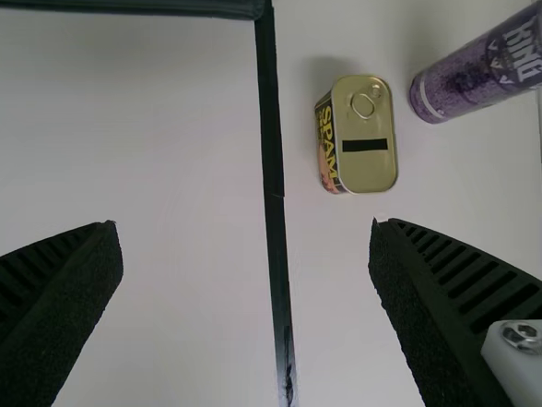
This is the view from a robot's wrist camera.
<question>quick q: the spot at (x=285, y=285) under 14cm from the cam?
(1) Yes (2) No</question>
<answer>2</answer>
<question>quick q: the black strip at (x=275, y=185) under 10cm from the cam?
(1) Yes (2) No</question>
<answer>2</answer>
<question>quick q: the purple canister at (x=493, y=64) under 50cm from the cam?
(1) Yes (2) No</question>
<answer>1</answer>
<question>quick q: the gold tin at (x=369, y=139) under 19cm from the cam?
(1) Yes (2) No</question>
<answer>2</answer>
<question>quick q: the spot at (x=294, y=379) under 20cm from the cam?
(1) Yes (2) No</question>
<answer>2</answer>
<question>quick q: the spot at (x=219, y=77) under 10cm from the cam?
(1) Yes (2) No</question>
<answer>2</answer>
